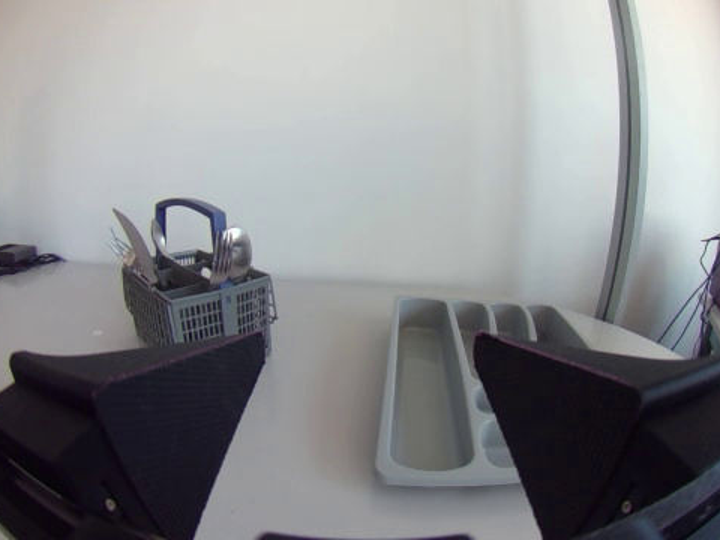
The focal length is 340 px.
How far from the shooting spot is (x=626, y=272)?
54.6cm

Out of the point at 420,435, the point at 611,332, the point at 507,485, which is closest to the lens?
the point at 507,485

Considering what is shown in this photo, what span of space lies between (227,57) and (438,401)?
2.785ft

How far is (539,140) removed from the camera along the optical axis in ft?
2.37

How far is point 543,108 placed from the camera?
70.0 cm

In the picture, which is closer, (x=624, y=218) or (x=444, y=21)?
(x=624, y=218)

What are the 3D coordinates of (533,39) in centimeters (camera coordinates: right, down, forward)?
(44.2, -58.8, 64.6)

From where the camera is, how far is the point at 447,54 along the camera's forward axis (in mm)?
672

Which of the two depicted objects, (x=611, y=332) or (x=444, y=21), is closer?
(x=611, y=332)

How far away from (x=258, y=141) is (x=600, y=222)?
3.054 feet

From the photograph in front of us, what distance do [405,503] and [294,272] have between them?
25.58 inches

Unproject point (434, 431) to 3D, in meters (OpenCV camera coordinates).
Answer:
(0.077, 0.172, 0.327)

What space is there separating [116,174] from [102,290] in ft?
1.14

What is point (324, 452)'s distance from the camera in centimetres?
29.4

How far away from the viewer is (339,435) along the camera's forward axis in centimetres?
31.9

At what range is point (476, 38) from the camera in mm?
655

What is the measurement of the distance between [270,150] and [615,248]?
804 mm

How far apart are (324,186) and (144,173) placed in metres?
0.50

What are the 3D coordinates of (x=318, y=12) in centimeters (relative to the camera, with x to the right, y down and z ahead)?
(-10.6, -61.3, 64.4)

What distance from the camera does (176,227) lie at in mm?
796

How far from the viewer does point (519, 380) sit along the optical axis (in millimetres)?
76

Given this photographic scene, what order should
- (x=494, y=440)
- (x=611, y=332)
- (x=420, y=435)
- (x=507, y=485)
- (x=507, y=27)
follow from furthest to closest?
(x=507, y=27), (x=611, y=332), (x=420, y=435), (x=494, y=440), (x=507, y=485)

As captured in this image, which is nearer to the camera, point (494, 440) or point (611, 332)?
point (494, 440)
